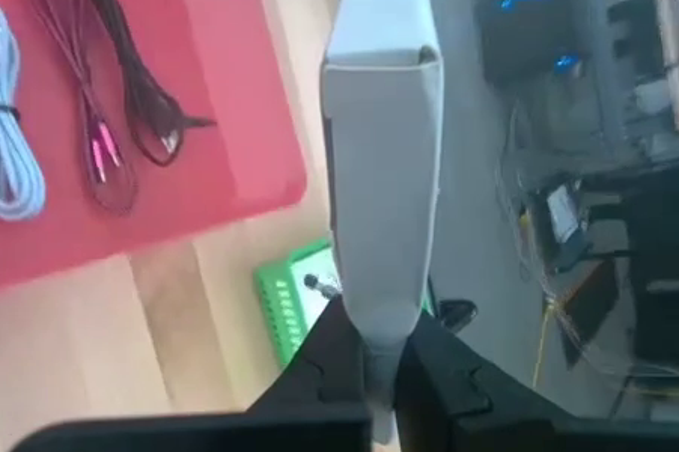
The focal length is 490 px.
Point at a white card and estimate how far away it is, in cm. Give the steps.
Position in the image: (378, 175)
Opposite edges: (331, 210), (434, 210)
Size in pixels = 434 - 331 = 103 px
Physical size ≈ 1.4 cm
Depth = focal length * physical size / size in pixels = 490 * 1.4 / 103 = 6.7 cm
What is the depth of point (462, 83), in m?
2.54
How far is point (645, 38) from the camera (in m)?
2.45
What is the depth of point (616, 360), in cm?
390.8
